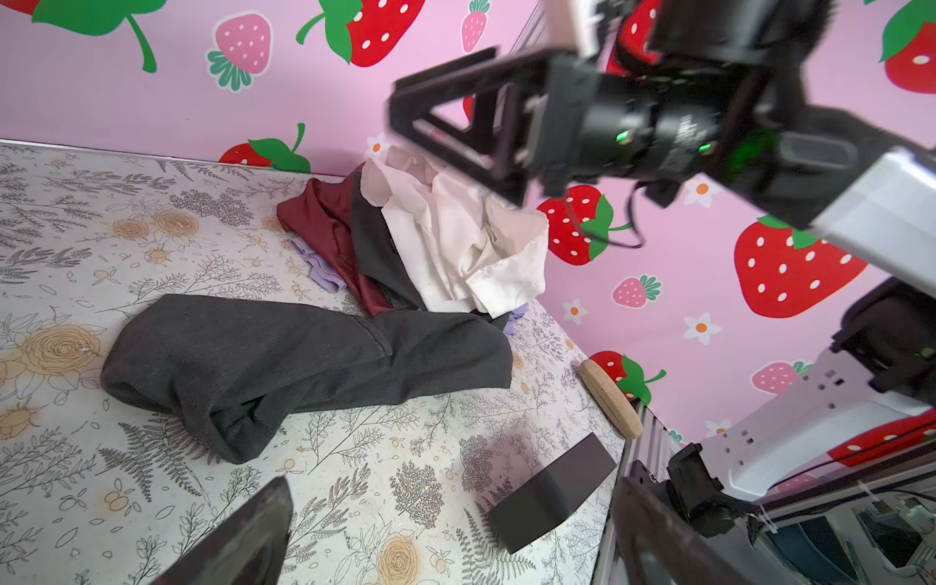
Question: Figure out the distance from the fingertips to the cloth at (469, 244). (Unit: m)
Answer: 0.341 m

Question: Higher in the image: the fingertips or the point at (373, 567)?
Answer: the fingertips

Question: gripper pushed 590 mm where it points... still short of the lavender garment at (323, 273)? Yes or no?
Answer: no

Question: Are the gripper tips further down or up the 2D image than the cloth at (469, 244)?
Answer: down

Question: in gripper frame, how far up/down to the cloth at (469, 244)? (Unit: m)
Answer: down: 0.033 m

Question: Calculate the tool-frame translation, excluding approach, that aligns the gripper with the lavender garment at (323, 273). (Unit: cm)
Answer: left: 17.3 cm, down: 7.3 cm

